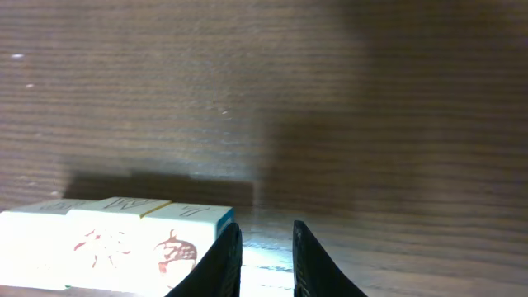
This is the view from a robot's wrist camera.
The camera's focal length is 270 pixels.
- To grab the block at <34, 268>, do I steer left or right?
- left
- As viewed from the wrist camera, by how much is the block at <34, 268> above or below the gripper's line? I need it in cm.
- down: 1.3 cm
